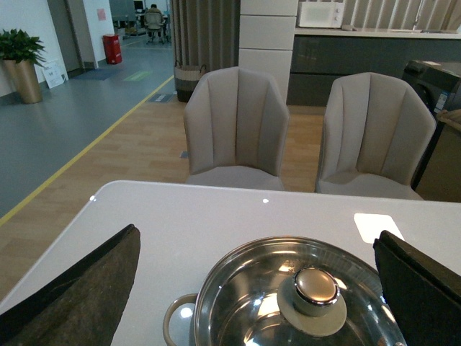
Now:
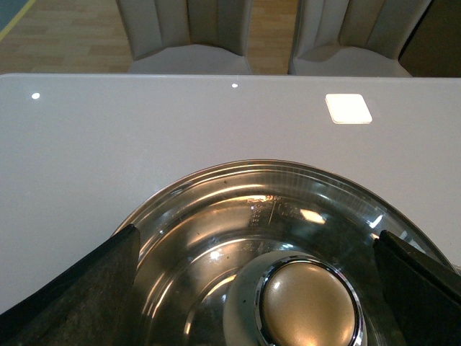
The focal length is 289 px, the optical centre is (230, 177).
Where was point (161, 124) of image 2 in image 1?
[221, 220]
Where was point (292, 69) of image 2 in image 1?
[318, 188]
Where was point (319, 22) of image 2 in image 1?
[339, 154]
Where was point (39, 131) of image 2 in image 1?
[138, 218]
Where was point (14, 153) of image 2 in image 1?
hidden
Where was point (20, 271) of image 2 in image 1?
[125, 307]
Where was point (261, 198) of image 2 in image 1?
[294, 260]
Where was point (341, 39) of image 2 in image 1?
[358, 167]
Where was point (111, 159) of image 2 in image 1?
[186, 241]
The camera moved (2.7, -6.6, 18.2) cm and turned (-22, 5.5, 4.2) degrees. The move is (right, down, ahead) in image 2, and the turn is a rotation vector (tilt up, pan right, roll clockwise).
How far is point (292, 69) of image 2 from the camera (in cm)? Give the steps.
In image 1: (318, 188)
Lens distortion: small
Without the rotation = (318, 188) rotated by (22, -5.5, -4.2) degrees = (289, 68)
Shift in x = 289 − 292 = -3 px, too small to triangulate
Depth by eye ≈ 109.8 cm
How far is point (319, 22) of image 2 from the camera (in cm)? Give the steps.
In image 1: (339, 154)
Lens distortion: small
Without the rotation = (339, 154) rotated by (22, -5.5, -4.2) degrees = (312, 27)
Shift in x = 312 − 319 = -7 px, too small to triangulate
Depth by eye ≈ 106.4 cm
